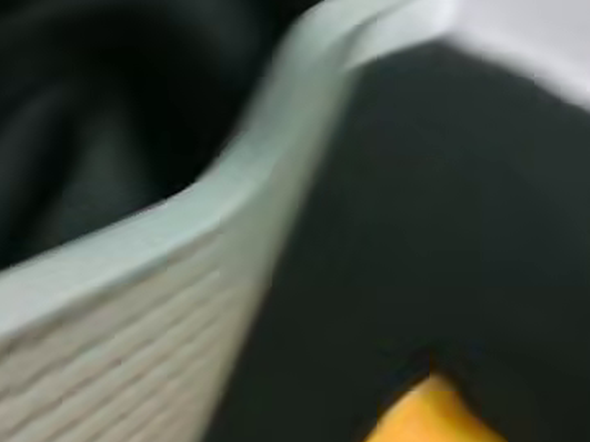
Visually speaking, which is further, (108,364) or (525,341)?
(525,341)

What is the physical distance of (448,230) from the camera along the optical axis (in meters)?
0.582

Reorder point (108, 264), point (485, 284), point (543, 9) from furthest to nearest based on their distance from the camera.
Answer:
point (543, 9)
point (485, 284)
point (108, 264)

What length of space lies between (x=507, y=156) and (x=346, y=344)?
28.4 centimetres

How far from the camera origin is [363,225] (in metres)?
0.560

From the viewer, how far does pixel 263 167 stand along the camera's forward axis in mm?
195

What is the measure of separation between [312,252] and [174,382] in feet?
0.992

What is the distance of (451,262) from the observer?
1.812ft

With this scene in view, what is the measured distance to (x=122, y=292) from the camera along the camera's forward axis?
17.4 centimetres

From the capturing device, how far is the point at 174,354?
212mm

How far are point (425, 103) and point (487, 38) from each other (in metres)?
0.162

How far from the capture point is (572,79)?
85.0cm

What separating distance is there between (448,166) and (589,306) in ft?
0.476

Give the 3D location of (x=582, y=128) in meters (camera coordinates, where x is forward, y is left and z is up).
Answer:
(0.792, -0.225, 0.073)

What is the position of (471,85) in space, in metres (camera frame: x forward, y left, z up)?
(0.805, -0.142, 0.109)

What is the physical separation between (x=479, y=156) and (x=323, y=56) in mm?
506

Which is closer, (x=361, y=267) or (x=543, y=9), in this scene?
(x=361, y=267)

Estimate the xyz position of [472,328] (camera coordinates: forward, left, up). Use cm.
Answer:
(50.3, -8.8, -5.3)

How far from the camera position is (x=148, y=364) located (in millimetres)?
203

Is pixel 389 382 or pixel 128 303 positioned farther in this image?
pixel 389 382

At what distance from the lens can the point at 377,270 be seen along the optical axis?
52.3 cm

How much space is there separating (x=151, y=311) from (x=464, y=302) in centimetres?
35.3

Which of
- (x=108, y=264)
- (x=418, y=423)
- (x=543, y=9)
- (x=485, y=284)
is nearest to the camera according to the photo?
(x=108, y=264)
